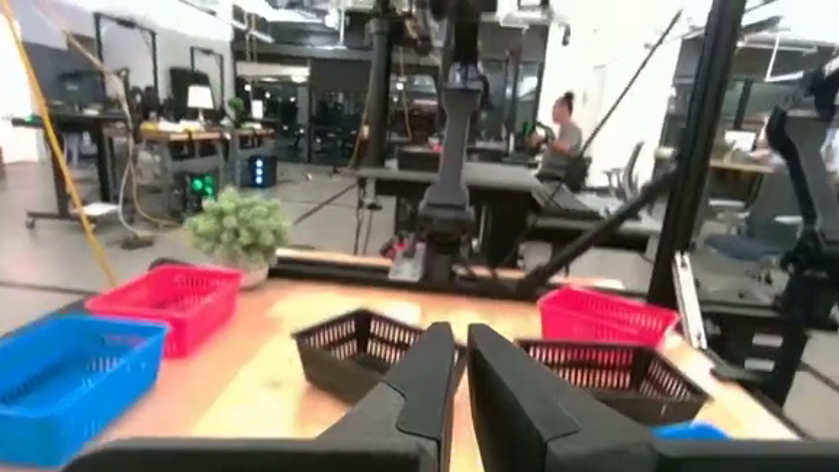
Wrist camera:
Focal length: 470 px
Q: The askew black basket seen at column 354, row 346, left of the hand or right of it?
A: left
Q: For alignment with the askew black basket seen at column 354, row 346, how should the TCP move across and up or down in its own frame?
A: left: 0.077 m and down: 0.217 m
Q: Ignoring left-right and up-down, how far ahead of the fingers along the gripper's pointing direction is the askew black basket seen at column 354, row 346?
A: ~0.383 m
